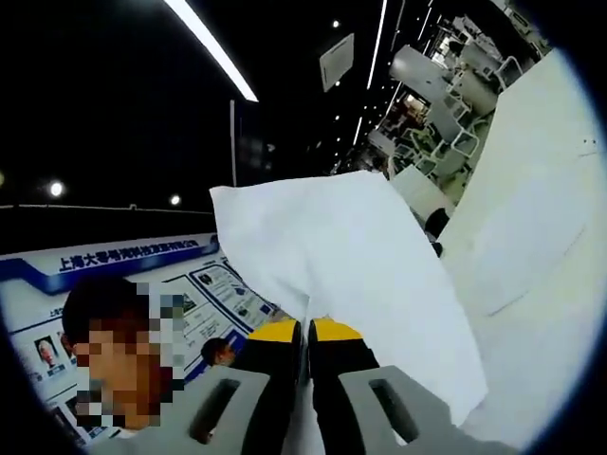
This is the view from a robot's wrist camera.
Between the surface at (x=450, y=155) and the surface at (x=156, y=209), the distance is 11.8 ft.
Taking depth into account, the surface at (x=372, y=260) and the surface at (x=215, y=235) are 11.1 ft apart.
The distance between the lens and the surface at (x=156, y=209) is 6.8 ft.
The distance from the surface at (x=456, y=130) to the surface at (x=281, y=280) is 7.2 ft.
